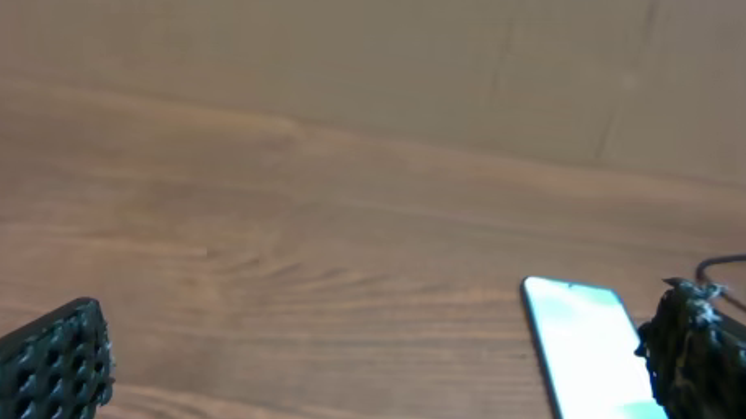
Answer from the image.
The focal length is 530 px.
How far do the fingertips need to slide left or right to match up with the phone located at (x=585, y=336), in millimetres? For the fingers to line up with the phone located at (x=585, y=336), the hand should shift 153 mm to the right.
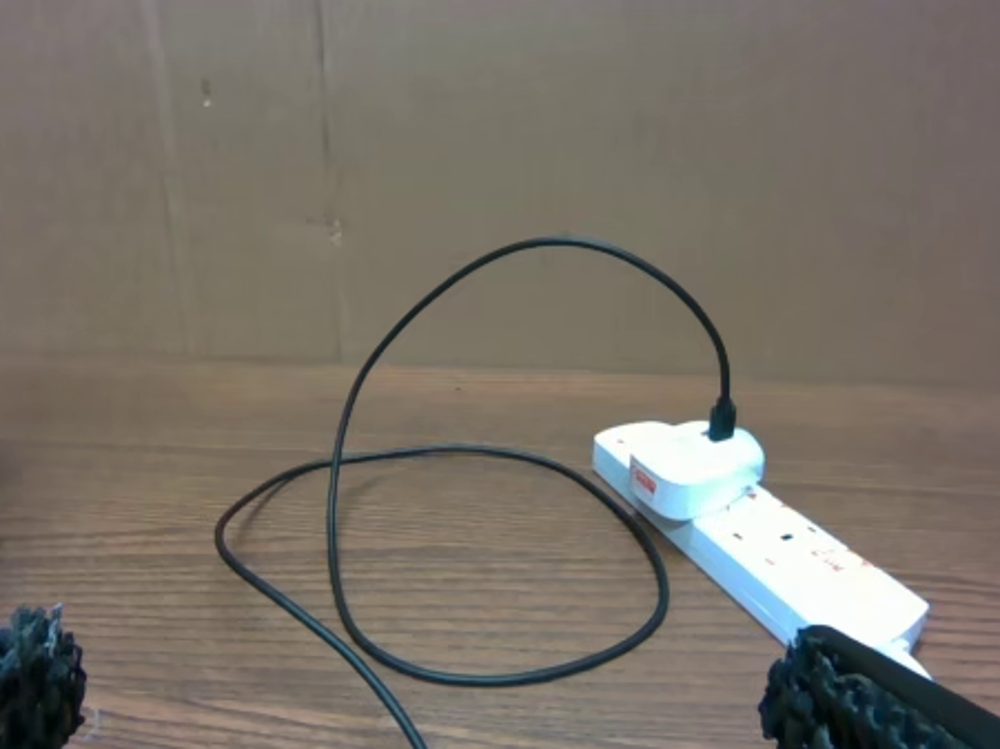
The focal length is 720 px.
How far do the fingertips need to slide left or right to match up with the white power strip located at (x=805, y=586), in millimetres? For the fingers to line up with the white power strip located at (x=805, y=586), the hand should shift 170 mm to the right.
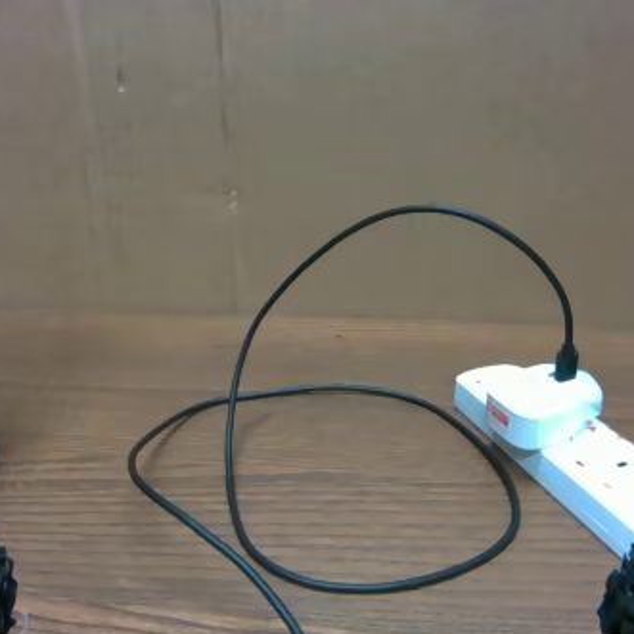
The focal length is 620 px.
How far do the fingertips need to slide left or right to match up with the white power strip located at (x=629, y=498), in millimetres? For the fingers to line up with the white power strip located at (x=629, y=498), the hand should shift 167 mm to the right.
